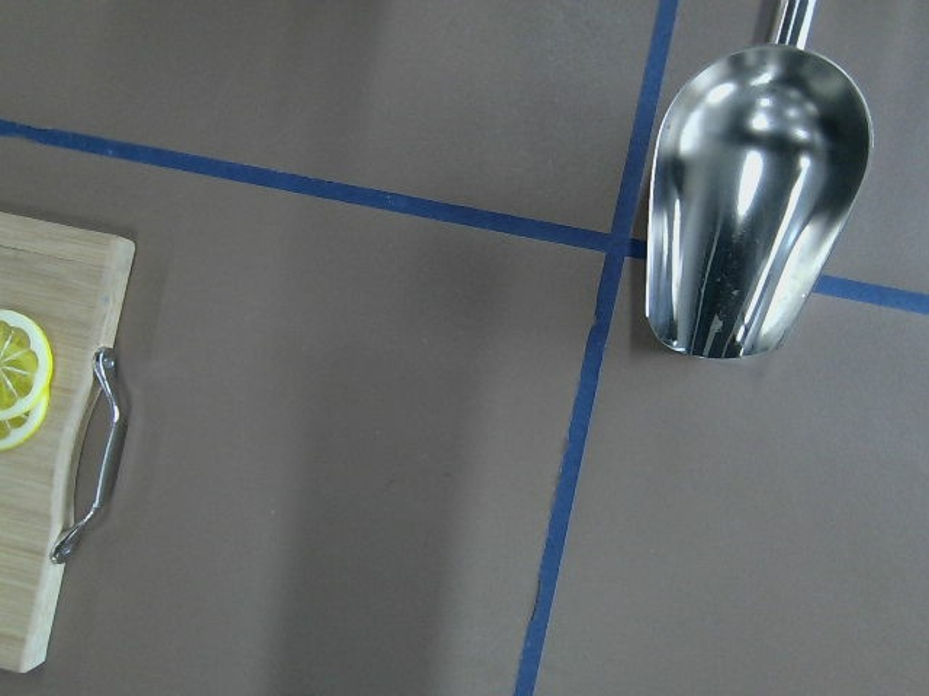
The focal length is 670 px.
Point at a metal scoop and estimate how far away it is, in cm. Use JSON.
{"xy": [762, 151], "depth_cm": 32.0}
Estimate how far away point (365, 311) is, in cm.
36.6
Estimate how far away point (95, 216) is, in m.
0.379
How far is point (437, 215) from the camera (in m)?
0.364
